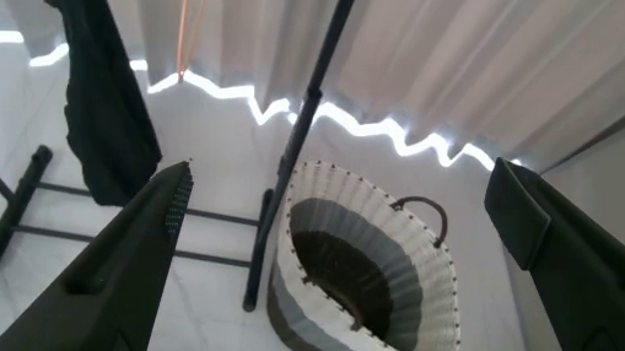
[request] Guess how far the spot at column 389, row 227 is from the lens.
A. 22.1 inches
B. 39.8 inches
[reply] B
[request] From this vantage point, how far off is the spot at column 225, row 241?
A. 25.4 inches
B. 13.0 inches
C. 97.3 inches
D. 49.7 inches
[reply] D
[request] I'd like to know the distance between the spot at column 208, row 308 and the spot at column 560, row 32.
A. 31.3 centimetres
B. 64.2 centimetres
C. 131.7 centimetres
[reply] C
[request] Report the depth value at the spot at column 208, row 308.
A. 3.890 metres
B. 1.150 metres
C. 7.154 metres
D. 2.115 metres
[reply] B
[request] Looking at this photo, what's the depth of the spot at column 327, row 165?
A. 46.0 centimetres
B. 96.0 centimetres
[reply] B
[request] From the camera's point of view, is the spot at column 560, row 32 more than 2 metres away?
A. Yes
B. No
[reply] B
